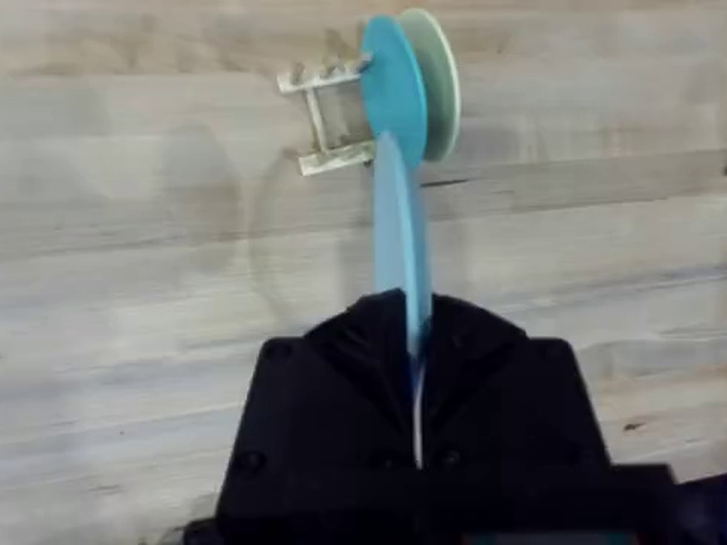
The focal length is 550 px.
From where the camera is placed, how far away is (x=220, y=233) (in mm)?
474

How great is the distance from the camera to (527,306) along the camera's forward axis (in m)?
0.525

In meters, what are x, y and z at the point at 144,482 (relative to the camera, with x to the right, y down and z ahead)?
(-0.185, 0.179, 0.491)

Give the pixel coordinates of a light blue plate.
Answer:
[397, 241]

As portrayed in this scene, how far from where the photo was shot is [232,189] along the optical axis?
471 millimetres

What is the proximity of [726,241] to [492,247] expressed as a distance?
0.858 ft

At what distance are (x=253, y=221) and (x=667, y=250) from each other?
1.335 feet

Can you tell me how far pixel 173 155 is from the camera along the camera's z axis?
461 mm

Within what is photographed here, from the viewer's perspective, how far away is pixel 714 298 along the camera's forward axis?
0.557m

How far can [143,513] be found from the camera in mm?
495

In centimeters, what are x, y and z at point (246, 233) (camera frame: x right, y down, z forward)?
(-9.8, -3.3, 47.7)

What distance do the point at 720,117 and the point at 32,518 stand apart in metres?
0.729

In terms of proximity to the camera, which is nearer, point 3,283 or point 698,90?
point 3,283

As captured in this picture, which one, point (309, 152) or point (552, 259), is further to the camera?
point (552, 259)

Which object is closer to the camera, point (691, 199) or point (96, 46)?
point (96, 46)

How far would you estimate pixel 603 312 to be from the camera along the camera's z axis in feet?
1.767

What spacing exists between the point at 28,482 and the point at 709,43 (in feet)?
2.412

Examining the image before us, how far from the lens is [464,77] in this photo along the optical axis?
0.489 m
